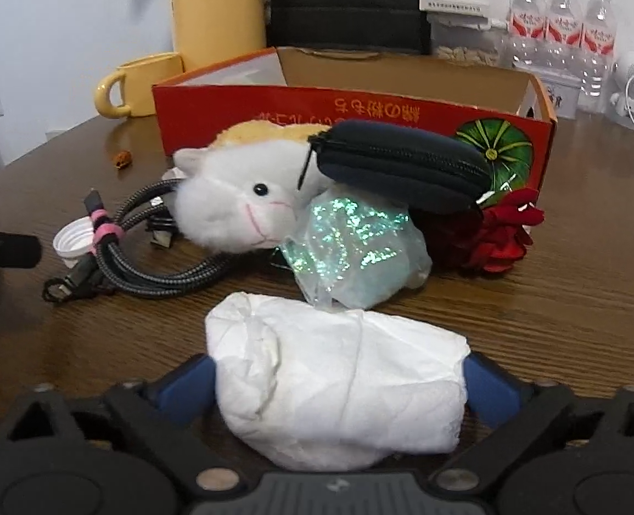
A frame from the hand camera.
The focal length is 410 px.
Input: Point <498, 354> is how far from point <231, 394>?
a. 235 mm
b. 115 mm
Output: b
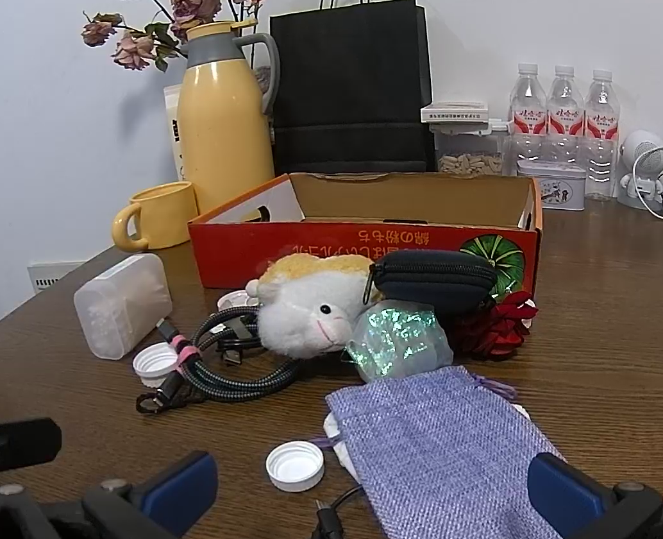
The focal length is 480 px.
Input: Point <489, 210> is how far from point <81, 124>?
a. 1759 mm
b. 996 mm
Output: b
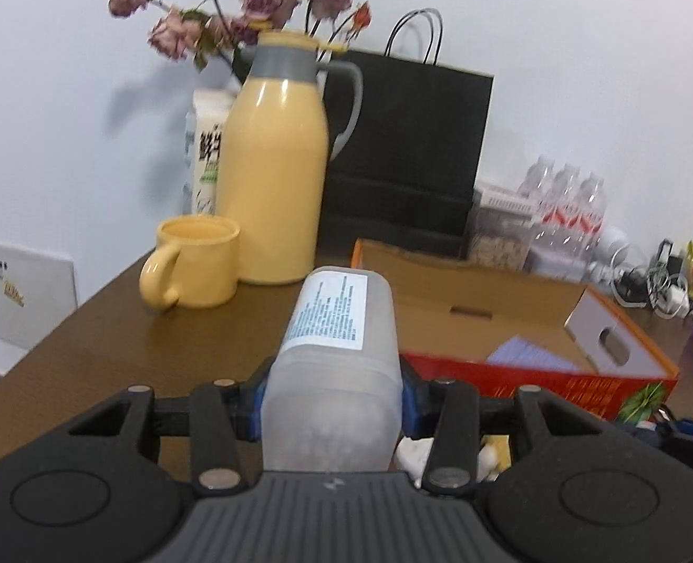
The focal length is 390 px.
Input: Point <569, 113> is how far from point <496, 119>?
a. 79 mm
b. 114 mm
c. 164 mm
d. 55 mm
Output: c
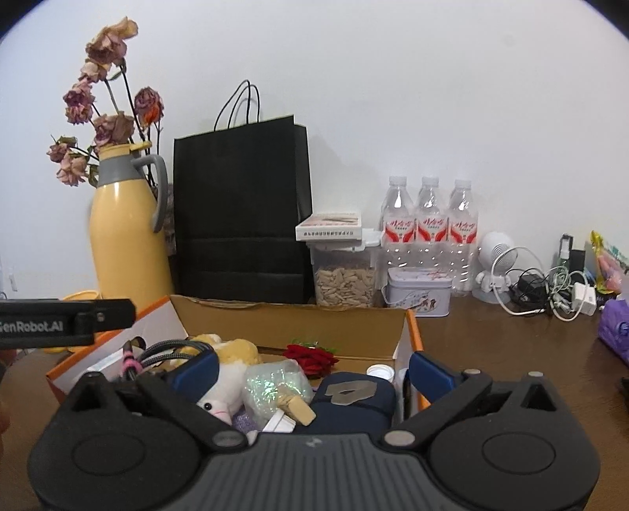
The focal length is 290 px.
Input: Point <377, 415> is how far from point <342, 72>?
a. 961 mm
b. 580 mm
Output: b
